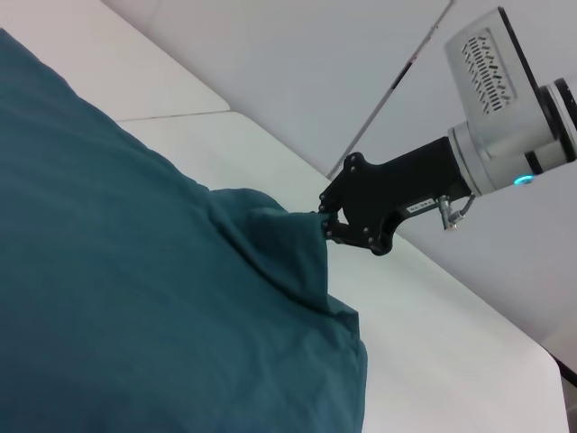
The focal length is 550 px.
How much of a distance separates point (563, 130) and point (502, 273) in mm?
435

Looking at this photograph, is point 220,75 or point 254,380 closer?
point 254,380

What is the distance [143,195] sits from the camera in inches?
19.74

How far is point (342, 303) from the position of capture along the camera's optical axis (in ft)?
1.753

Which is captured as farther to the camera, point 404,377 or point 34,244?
point 404,377

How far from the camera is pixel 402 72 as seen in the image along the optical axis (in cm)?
75.4

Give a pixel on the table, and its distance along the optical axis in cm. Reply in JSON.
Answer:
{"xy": [270, 139], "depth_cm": 83.0}

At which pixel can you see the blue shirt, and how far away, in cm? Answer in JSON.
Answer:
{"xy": [135, 298], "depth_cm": 38.7}

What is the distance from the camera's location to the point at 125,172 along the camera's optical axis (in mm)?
514

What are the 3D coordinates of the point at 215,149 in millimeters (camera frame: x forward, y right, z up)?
(685, -83, 88)

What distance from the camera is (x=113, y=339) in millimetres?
345

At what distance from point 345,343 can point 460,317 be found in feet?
0.855

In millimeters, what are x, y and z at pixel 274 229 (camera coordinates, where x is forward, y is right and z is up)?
(508, -7, -10)

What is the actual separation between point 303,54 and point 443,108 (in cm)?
21.4

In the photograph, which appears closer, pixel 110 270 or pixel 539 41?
pixel 110 270

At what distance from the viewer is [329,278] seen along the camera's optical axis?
0.576 m

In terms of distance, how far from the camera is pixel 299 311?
48.6 centimetres

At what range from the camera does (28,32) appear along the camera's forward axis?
65.0 centimetres

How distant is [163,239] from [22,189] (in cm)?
11.2
